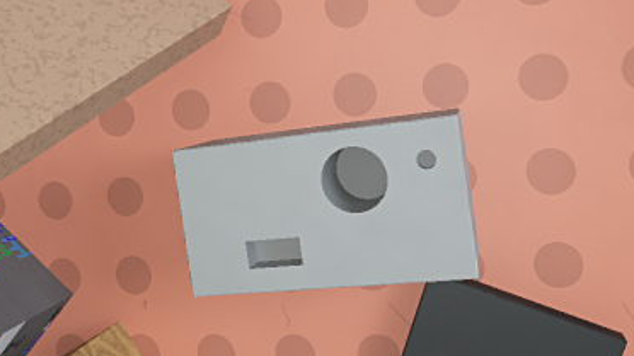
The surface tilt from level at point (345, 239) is 0 deg.
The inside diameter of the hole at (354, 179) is 2.0 cm.
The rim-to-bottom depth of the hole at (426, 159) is 0.4 cm.
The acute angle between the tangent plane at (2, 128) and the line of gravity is 35 deg.
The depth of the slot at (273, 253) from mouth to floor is 0.9 cm.
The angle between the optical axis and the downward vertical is 15 deg.
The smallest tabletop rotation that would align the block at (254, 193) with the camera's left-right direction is 8 deg.
